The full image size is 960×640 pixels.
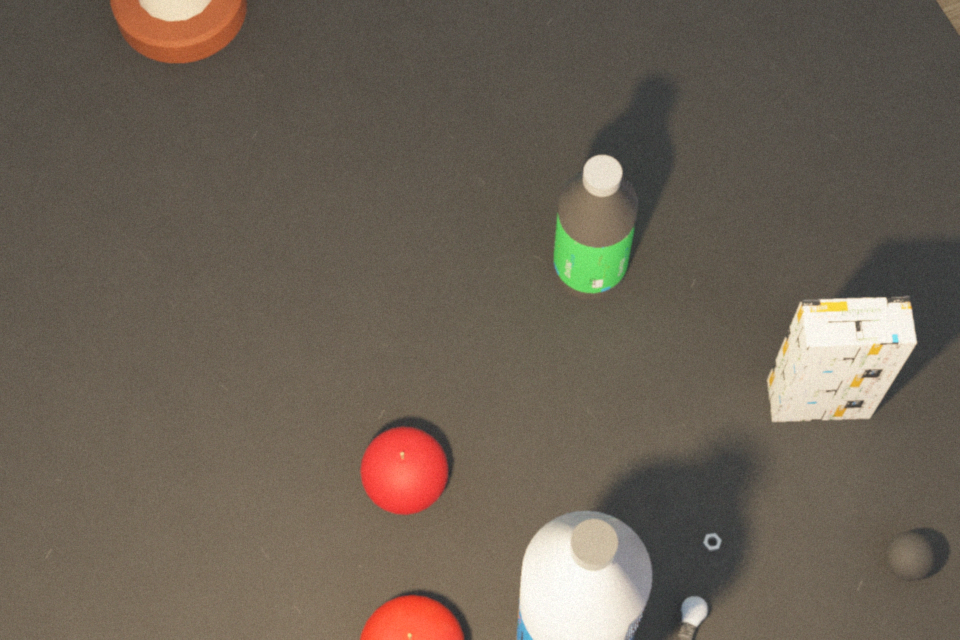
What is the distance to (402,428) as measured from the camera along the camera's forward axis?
1.369 metres

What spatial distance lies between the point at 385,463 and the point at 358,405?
3.99 inches

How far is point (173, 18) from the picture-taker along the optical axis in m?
1.542

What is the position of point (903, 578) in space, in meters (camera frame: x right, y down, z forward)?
(0.341, 0.208, 1.354)

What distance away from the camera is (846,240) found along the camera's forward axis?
1495 millimetres

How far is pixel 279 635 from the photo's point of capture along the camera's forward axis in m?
1.357

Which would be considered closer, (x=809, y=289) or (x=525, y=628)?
(x=525, y=628)

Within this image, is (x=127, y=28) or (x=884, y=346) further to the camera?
(x=127, y=28)

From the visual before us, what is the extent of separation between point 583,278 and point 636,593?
1.259 ft

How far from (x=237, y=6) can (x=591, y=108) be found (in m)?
0.340

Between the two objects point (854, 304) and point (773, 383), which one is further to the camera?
point (773, 383)

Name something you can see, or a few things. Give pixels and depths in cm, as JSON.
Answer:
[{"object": "box", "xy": [840, 358], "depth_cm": 129.8}]

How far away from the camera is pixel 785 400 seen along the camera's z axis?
1.380m

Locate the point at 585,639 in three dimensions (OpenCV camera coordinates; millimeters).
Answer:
(71, 214, 1125)

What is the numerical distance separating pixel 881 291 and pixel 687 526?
279mm

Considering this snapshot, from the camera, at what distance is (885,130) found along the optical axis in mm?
1539

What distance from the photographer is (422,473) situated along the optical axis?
1346mm

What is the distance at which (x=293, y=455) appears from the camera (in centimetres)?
141.7
